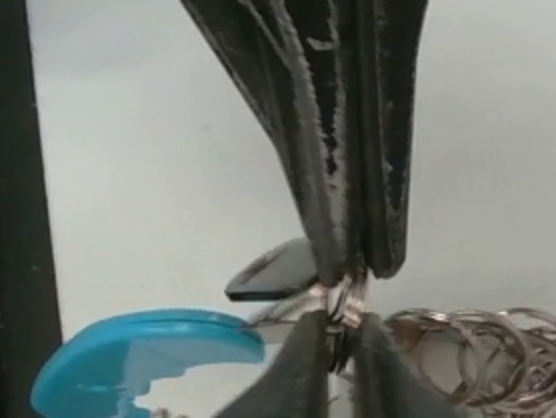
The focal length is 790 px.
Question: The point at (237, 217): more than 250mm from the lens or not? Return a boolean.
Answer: true

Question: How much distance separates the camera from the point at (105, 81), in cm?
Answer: About 50.3cm from the camera.

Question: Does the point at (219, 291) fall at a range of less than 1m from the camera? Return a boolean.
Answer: true

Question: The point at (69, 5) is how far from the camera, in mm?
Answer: It's 538mm away.

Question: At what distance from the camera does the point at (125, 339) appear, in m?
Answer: I'd estimate 0.172m.

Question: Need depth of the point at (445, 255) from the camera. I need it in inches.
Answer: 17.0in or so.

